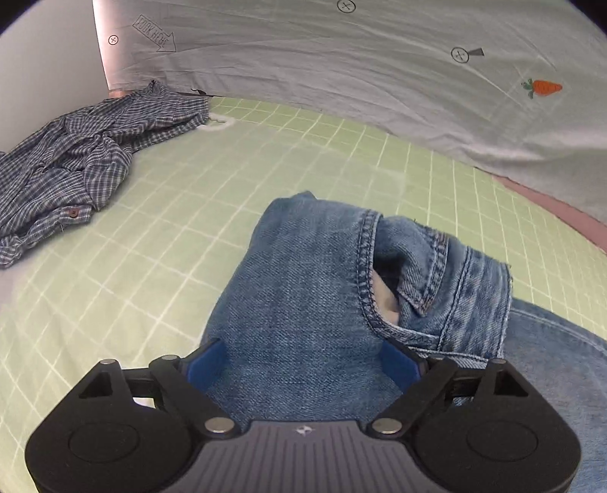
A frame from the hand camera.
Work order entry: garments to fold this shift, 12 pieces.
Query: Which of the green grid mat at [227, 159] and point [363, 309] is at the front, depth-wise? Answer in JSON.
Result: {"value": "point [363, 309]"}
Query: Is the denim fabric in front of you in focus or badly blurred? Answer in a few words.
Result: In focus.
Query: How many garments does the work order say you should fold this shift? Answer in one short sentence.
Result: The work order says to fold 12 pieces.
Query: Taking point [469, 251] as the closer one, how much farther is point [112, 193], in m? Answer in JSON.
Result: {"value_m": 0.100}
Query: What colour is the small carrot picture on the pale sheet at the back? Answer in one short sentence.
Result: The carrot is orange with a green top.
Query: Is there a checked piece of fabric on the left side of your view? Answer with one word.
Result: Yes
